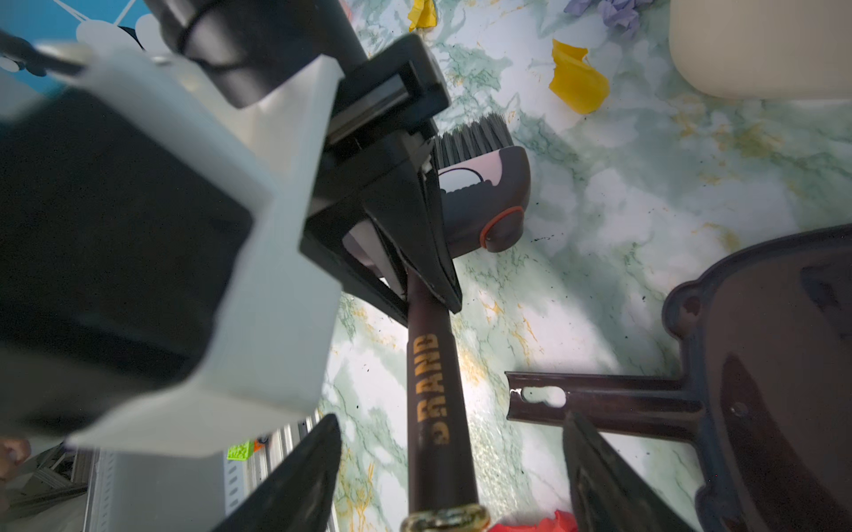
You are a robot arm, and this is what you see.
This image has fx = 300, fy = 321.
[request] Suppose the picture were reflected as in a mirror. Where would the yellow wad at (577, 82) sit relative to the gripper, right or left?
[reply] left
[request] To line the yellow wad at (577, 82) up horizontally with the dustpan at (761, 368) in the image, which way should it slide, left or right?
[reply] right
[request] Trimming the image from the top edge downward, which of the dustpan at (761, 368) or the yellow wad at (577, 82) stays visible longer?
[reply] the dustpan
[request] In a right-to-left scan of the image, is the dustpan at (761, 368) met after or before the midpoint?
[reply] before
